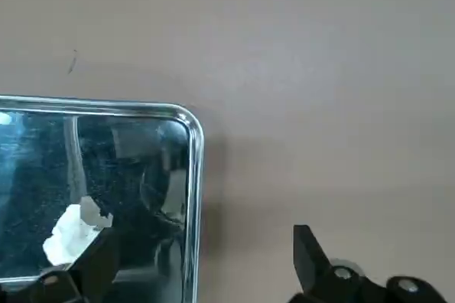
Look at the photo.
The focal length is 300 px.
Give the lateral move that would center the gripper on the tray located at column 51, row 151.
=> left: 0.135 m
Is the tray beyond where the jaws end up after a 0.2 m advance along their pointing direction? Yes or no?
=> no
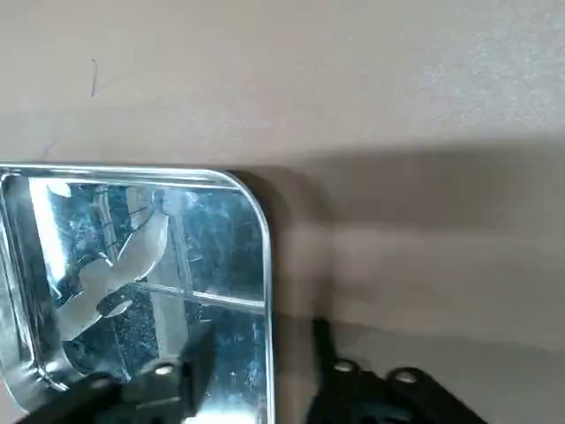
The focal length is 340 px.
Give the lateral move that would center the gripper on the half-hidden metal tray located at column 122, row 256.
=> left: 0.091 m
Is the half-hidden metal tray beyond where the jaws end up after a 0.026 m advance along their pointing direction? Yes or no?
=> yes
